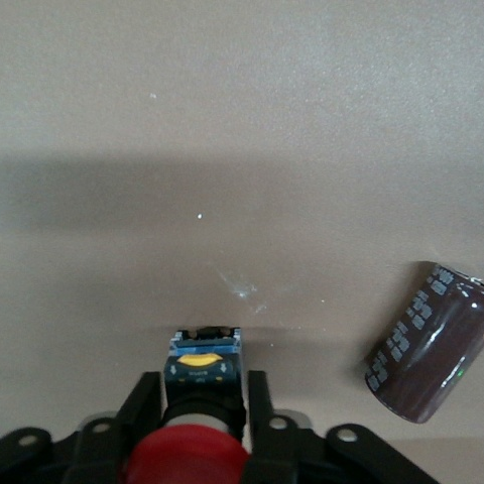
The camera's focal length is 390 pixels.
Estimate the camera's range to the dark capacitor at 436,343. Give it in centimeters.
around 15.4 centimeters
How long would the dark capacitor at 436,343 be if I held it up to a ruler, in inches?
around 2.5 inches
